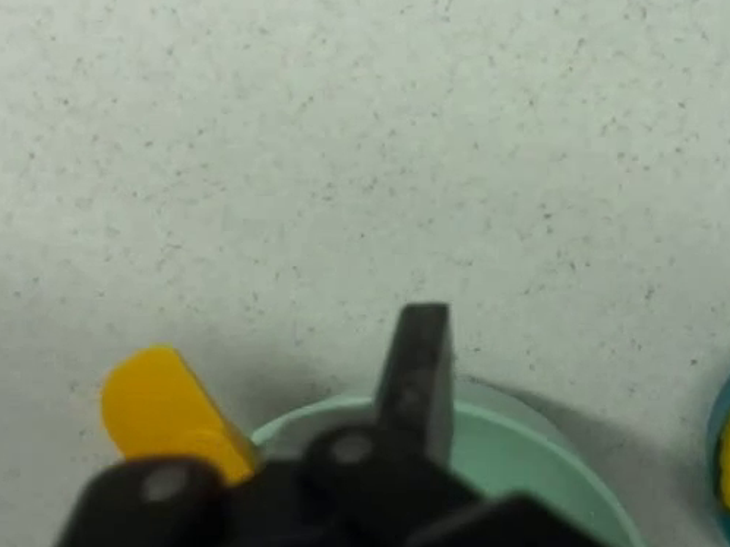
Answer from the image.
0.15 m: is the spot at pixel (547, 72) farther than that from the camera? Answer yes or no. Yes.
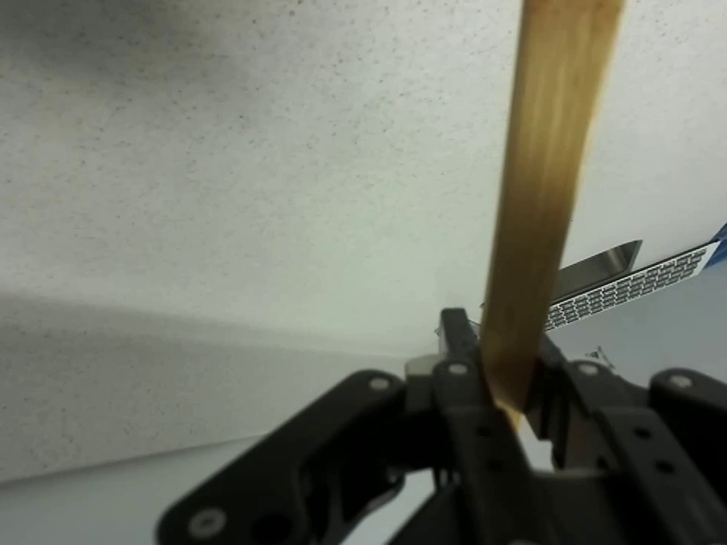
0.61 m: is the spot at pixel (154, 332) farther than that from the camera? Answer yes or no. No.
